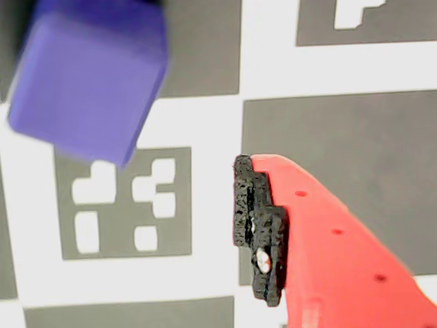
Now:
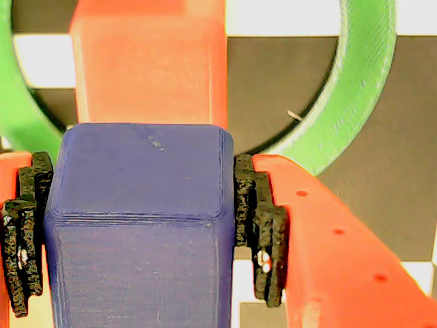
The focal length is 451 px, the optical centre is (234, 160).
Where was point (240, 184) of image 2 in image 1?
moved
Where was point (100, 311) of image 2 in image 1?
out of view
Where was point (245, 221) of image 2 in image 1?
moved
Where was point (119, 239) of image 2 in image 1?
out of view
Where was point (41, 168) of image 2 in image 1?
out of view
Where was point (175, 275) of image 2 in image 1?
out of view
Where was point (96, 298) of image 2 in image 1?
out of view
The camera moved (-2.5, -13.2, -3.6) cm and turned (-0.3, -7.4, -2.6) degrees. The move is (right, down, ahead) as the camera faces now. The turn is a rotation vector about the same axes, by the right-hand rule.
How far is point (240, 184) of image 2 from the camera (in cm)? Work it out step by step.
Match in image 1: it moved, so can't triangulate
Depth by eye ≈ 12.1 cm
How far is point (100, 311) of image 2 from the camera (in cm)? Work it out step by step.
Match in image 1: out of view, so can't triangulate
Depth by eye ≈ 11.0 cm
